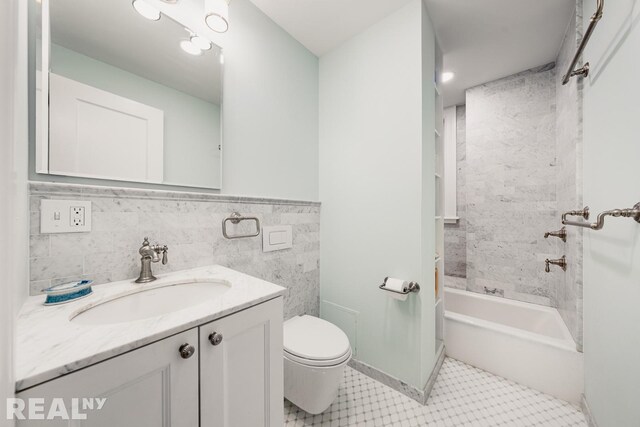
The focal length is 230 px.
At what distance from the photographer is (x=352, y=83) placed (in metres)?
1.65

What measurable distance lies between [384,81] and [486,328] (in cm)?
185

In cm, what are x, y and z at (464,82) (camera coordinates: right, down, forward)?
(144, -131, 228)

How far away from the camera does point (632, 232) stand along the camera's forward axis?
0.83m

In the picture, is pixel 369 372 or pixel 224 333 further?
pixel 369 372

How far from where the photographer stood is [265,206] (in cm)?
147

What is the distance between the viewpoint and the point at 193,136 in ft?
3.92

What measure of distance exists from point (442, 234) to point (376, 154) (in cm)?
87

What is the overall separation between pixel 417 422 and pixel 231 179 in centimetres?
168

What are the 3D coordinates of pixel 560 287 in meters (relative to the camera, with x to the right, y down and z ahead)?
(1.88, 0.58, 1.78)

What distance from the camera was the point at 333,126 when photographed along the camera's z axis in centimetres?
177

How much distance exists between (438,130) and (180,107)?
5.61 ft

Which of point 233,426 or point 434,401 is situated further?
point 434,401

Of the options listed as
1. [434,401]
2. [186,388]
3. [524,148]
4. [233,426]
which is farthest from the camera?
[524,148]

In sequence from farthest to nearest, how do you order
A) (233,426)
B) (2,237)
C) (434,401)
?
1. (434,401)
2. (233,426)
3. (2,237)

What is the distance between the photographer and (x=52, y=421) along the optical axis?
41 cm

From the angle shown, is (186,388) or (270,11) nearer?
(186,388)

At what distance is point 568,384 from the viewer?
4.43 ft

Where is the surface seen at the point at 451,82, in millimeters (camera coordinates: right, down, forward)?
(1315, -1310, 2279)

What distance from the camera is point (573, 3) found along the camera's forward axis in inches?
55.4

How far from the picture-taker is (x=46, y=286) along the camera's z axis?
2.54 feet

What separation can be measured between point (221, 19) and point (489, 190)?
2561 millimetres

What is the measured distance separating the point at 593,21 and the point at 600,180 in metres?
0.69
